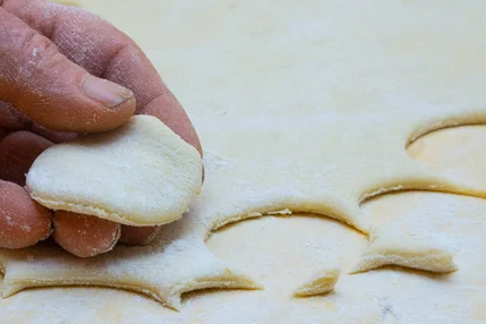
- Who is nearer to the camera, the dough disc held in hand seen at (121, 175) or the spot at (341, 79)?
= dough disc held in hand seen at (121, 175)
- What's the camera depth reading for the spot at (291, 206), in millimeters?
= 428
- Which sits further from the lens, the spot at (425, 30) or the spot at (392, 192)?
= spot at (425, 30)
- From the spot at (341, 79), how far is the dough disc held in hand seen at (121, 175), in millimeters?
= 156
- what is distance between the spot at (392, 192) and the spot at (425, 30)
(in millimeters)
= 136
